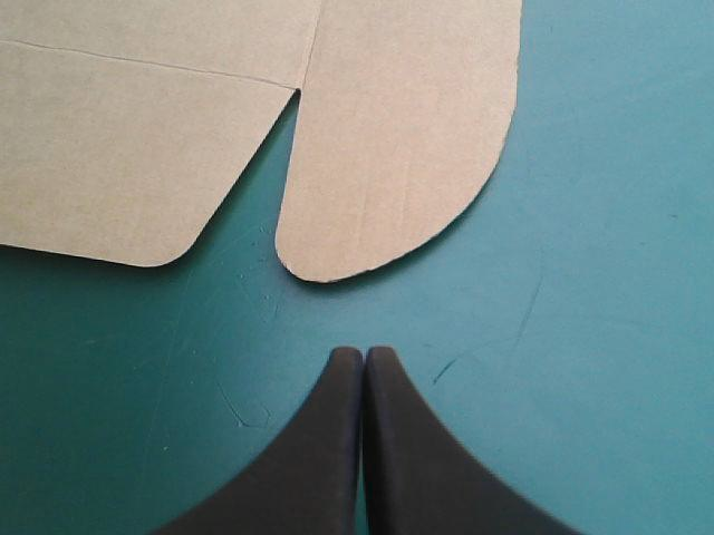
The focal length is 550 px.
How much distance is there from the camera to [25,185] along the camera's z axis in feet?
0.783

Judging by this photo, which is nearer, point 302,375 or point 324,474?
point 324,474

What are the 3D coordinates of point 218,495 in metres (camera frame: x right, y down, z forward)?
(-0.017, 0.031, 0.067)

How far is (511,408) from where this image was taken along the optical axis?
199 millimetres

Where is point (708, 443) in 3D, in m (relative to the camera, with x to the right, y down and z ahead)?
(0.121, 0.069, 0.191)

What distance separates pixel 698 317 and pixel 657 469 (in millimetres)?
58

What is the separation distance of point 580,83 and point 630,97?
0.071 ft

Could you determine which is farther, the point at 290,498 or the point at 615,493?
the point at 615,493

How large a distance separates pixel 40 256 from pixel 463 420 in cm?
18.1

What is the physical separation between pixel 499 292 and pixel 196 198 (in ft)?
0.425

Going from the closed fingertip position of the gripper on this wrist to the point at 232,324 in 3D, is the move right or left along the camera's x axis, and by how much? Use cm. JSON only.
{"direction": "left", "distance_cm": 4.9}

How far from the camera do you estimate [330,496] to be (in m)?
0.066

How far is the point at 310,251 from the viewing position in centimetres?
22.3

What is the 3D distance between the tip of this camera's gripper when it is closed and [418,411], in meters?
0.033

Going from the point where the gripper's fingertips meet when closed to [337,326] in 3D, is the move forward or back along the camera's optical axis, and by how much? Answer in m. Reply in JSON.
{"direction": "forward", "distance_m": 0.090}

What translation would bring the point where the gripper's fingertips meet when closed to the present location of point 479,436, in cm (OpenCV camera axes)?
(4.2, 3.7, 7.4)

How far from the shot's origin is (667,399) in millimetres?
197

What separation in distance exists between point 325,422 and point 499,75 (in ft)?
0.660

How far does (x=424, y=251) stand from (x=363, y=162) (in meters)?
0.047

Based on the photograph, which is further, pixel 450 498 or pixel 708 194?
pixel 708 194

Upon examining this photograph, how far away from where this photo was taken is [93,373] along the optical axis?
213 mm

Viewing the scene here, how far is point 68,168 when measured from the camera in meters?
0.241

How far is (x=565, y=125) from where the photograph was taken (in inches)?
9.29

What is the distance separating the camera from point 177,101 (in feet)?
0.820

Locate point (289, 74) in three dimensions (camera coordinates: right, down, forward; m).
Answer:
(-0.030, -0.076, 0.252)
